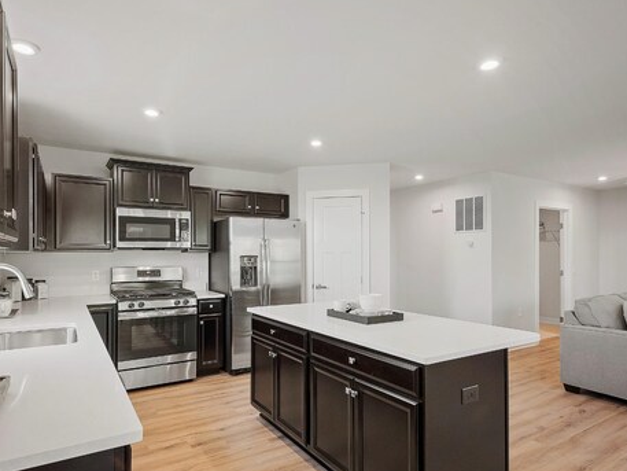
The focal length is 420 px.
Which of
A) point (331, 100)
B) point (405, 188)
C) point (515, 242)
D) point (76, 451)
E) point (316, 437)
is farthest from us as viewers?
point (405, 188)

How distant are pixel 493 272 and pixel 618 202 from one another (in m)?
3.34

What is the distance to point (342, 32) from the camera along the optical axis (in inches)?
87.6

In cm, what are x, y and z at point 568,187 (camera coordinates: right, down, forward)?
(416, -77, 690)

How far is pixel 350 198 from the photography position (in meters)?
5.24

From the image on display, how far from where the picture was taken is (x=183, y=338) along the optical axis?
424 cm

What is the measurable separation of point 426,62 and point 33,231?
115 inches

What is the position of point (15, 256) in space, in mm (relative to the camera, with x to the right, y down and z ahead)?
(-2977, 210, 4106)

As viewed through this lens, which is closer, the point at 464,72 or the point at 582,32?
the point at 582,32

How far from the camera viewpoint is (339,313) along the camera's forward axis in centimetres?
268

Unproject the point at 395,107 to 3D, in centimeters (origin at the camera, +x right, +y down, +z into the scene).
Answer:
(64, -99, 333)

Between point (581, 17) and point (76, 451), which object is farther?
point (581, 17)

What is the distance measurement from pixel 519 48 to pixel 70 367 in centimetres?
274

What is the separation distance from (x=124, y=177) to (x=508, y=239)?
198 inches

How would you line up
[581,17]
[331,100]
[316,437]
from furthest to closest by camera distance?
[331,100] > [316,437] > [581,17]

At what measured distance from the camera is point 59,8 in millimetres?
1990

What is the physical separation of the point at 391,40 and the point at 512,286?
4.73 meters

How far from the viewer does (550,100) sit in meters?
3.19

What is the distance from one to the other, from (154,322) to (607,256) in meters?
7.42

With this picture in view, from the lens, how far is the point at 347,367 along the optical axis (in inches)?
86.5

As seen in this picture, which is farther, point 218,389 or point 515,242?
point 515,242

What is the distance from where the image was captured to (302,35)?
225 cm

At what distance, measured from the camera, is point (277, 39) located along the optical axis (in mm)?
2288
